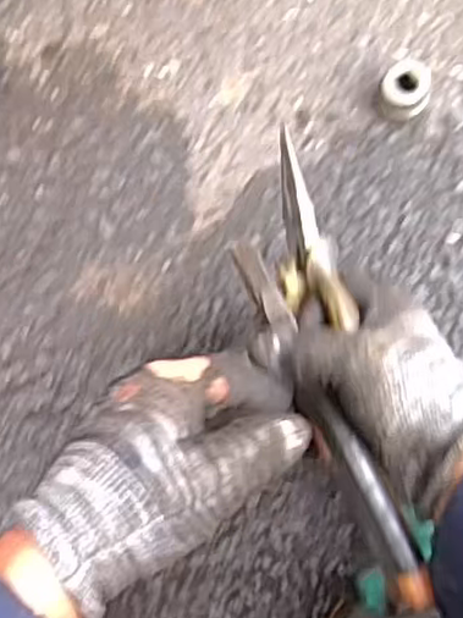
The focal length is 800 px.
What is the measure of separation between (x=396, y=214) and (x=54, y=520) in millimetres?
346

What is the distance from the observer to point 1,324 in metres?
0.588

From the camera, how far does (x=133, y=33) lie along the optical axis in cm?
59.6

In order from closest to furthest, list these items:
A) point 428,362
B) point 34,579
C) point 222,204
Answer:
point 34,579 → point 428,362 → point 222,204

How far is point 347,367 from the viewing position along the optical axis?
1.178ft

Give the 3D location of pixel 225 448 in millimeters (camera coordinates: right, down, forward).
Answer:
(-2, 54, 311)

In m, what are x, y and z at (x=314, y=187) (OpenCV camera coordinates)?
(0.060, -0.087, 0.568)

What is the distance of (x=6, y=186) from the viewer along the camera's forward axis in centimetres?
59.7

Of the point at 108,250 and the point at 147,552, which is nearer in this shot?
the point at 147,552

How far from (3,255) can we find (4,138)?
0.287 ft

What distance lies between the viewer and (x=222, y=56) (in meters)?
0.587

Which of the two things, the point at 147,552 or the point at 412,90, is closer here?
the point at 147,552

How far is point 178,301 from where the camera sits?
0.574m

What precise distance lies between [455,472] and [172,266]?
0.288m

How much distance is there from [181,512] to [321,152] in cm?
33.6

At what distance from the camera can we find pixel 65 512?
306 millimetres

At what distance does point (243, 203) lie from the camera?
1.885 ft

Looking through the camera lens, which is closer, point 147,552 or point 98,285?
point 147,552

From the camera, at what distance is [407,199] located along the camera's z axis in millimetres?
560

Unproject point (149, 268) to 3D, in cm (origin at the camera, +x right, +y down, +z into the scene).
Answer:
(-5.8, -2.9, 57.8)

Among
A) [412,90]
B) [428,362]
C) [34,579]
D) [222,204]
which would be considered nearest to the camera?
[34,579]

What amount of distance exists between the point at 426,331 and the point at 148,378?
0.140 m

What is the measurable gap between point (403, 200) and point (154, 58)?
8.35 inches
